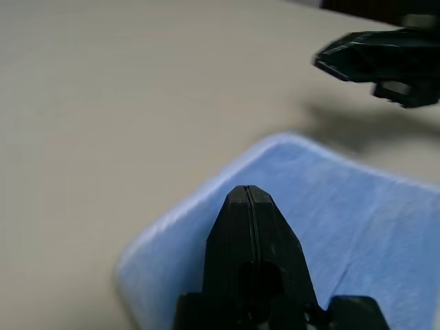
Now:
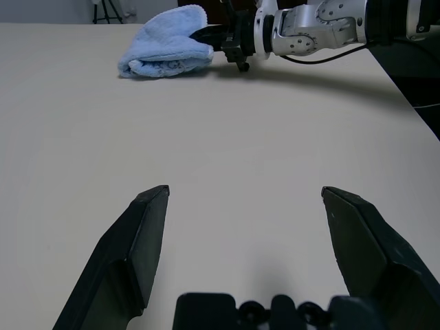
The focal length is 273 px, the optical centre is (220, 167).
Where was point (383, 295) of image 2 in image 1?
on the gripper
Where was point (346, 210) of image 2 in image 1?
on the gripper
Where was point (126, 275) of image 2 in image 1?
on the gripper
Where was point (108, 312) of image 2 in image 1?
on the gripper
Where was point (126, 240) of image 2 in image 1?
on the gripper
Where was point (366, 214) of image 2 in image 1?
on the gripper
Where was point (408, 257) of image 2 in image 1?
on the gripper
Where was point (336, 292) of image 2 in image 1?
out of view
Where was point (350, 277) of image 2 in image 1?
on the gripper
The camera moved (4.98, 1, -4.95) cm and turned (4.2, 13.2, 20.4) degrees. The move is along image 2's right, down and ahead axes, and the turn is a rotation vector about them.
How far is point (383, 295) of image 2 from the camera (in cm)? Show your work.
In image 1: it moves with the camera, so can't triangulate
Estimated depth ≈ 7.5 cm
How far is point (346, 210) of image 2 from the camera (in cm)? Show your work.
In image 1: it moves with the camera, so can't triangulate
Estimated depth ≈ 9.7 cm
